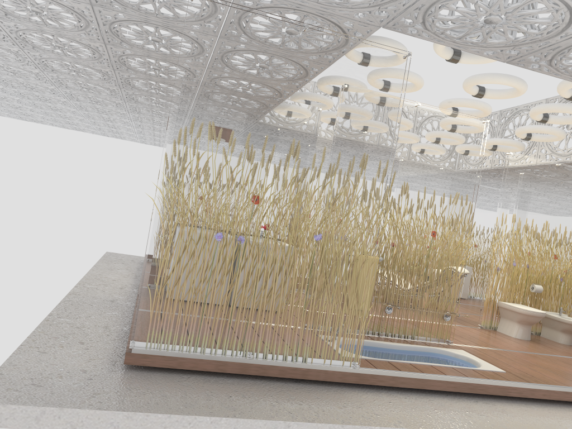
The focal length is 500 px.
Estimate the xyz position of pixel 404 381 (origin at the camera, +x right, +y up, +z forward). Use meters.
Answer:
(0.98, -1.39, 4.13)

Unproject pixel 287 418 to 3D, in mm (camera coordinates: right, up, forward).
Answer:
(9, -1318, 3207)

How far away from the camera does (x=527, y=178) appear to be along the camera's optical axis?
23.9 ft

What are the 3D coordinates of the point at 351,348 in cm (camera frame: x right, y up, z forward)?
(52, -107, 398)

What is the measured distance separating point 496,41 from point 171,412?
12.1ft

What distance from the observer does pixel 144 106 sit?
9579mm

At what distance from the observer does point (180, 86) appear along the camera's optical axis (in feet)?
11.7

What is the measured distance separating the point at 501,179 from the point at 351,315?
28.1 feet

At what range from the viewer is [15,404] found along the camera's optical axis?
109 inches

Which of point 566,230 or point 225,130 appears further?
point 566,230

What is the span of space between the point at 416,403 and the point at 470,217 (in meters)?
2.50

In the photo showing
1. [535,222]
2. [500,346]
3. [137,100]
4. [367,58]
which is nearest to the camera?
[367,58]

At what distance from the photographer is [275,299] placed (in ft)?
12.5

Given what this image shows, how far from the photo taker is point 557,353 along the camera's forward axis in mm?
6204

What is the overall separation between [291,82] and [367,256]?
149 cm

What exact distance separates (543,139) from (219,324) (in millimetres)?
6510

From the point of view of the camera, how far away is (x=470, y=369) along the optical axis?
463 centimetres

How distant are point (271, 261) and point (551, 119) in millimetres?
5045

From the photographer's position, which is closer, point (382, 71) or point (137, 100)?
point (382, 71)

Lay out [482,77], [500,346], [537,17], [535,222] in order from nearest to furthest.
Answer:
1. [537,17]
2. [482,77]
3. [500,346]
4. [535,222]

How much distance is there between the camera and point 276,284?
3.80 meters

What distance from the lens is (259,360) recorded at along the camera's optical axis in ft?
12.5

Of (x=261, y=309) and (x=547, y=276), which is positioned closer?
(x=261, y=309)
